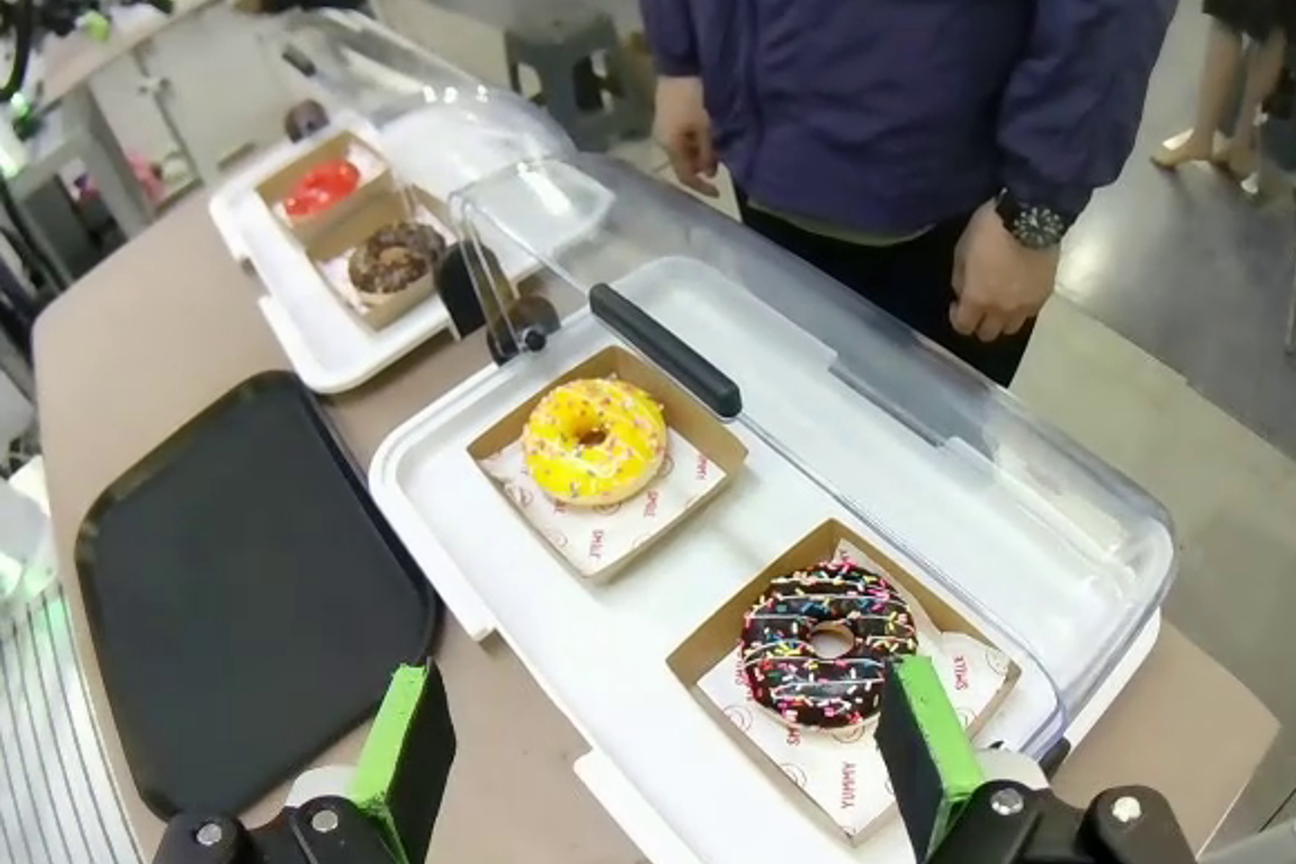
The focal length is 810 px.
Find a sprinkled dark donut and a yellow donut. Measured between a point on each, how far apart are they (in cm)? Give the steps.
Sprinkled dark donut: pixel (398, 255), depth ≈ 67.4 cm
Yellow donut: pixel (593, 438), depth ≈ 52.7 cm
Offset across the image ≈ 25.8 cm
Depth offset = 67.4 - 52.7 = 14.7 cm
Total distance = sqrt(offset across the image^2 + depth offset^2) = sqrt(25.8^2 + 14.7^2) = 29.7 cm
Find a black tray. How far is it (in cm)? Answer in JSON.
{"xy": [255, 601], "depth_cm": 50.4}
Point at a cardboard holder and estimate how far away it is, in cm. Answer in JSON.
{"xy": [280, 184], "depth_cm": 81.3}
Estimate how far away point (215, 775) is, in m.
0.424
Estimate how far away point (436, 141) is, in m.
0.550
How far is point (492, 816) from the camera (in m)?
0.403
